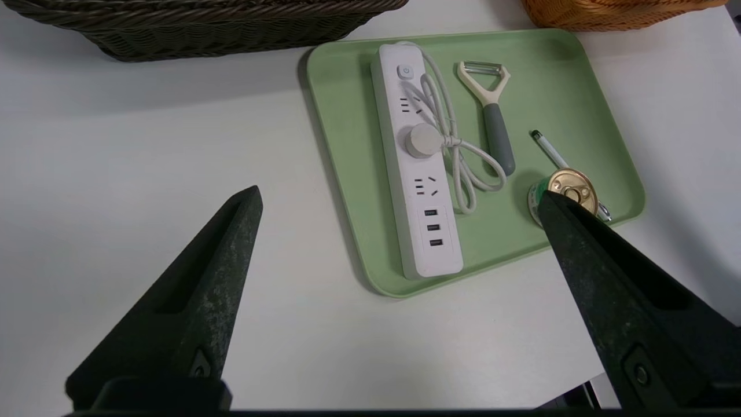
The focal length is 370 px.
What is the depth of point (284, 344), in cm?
31.0
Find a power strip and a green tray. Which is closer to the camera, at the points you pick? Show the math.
Power strip: at (418, 178), depth: about 34.9 cm
Green tray: at (551, 102), depth: about 46.9 cm
Compare the depths: 34.9 < 46.9
Closer: power strip
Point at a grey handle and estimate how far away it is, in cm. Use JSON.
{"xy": [500, 146], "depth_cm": 40.3}
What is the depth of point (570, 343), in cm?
39.2
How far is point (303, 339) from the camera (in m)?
0.316
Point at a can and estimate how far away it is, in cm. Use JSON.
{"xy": [567, 183], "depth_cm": 39.6}
